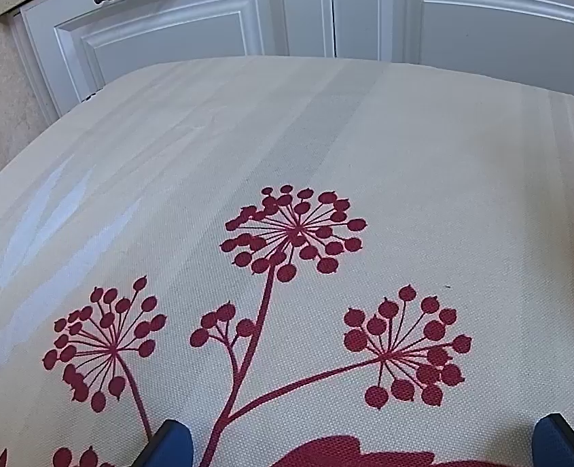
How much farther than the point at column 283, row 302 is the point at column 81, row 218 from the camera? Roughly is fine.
6 centimetres.
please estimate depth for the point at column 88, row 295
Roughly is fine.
16 centimetres.
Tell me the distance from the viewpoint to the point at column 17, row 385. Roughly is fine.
13 centimetres.
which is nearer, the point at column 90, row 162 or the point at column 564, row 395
The point at column 564, row 395.
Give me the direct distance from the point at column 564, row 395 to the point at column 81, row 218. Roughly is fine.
22 centimetres.
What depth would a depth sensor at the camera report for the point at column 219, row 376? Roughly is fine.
12 centimetres.
